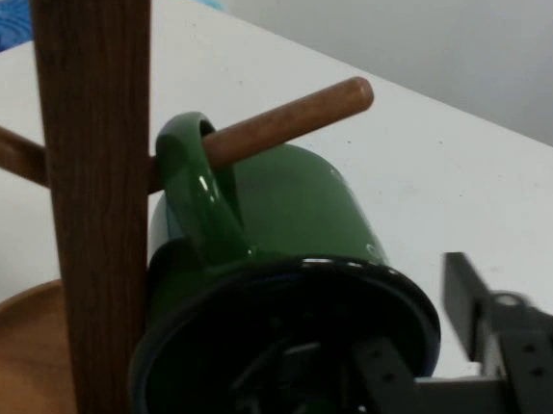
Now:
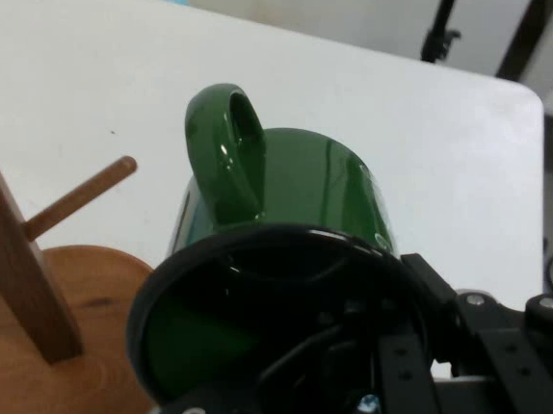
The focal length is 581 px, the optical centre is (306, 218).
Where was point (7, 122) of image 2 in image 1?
hidden
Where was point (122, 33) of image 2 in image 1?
[275, 74]
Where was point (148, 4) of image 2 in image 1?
[308, 56]
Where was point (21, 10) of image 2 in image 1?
[172, 29]
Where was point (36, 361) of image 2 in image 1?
out of view
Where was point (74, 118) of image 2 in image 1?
hidden
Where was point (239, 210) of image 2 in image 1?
moved
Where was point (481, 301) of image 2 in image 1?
on the gripper
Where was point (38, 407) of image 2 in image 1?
out of view
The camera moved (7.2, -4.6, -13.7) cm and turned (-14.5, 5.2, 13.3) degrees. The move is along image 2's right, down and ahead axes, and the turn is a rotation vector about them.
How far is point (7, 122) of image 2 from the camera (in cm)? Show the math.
Match in image 1: hidden, so can't triangulate
Depth by eye ≈ 50.7 cm
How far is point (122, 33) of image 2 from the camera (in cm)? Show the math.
Match in image 1: (275, 74)
Lens distortion: small
Without the rotation = (275, 74) rotated by (14.5, -5.2, -13.3) degrees = (161, -79)
Disparity in y = -79 - 33 = -112 px
Pixels from centre = -79 - 218 = -297 px
Depth = (focal length · move down - pixels from centre · move ahead) / disparity = (581 · (-4.6) - (-297) · (-13.7)) / (-112) = (-2672.6 - 4068.9) / (-112) = -6741.5 / (-112) = 60.2 cm
